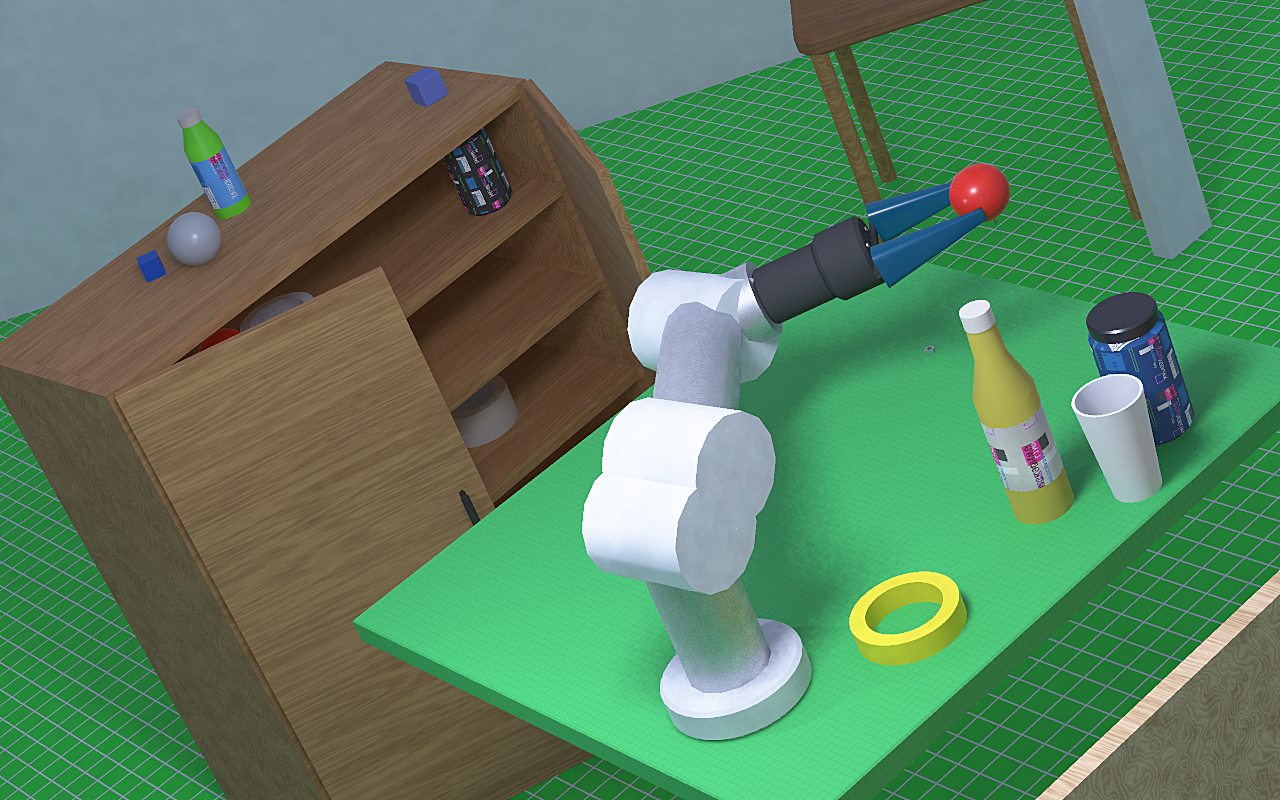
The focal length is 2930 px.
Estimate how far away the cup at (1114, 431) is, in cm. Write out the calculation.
Physical size ~ 12.2 cm
Edge pixels: (1103, 376), (1129, 502)
Size in pixels = sqrt((1129 - 1103)**2 + (502 - 376)**2) = 129 px
Distance = focal length * physical size / size in pixels = 2930 * 12.2 / 129 = 277.1 cm
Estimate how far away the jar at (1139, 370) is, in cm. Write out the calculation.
Physical size ~ 15.1 cm
Edge pixels: (1114, 295), (1164, 443)
Size in pixels = sqrt((1164 - 1114)**2 + (443 - 295)**2) = 156 px
Distance = focal length * physical size / size in pixels = 2930 * 15.1 / 156 = 283.6 cm
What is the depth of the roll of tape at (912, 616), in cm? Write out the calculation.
Physical size ~ 10.5 cm
Edge pixels: (855, 640), (960, 597)
Size in pixels = sqrt((960 - 855)**2 + (640 - 597)**2) = 113 px
Distance = focal length * physical size / size in pixels = 2930 * 10.5 / 113 = 272.3 cm
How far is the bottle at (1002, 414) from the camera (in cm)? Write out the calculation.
Physical size ~ 5.8 cm
Edge pixels: (981, 422), (1040, 401)
Size in pixels = sqrt((1040 - 981)**2 + (422 - 401)**2) = 63 px
Distance = focal length * physical size / size in pixels = 2930 * 5.8 / 63 = 269.7 cm
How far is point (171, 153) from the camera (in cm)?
554.4
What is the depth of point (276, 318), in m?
3.481
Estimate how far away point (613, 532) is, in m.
2.630
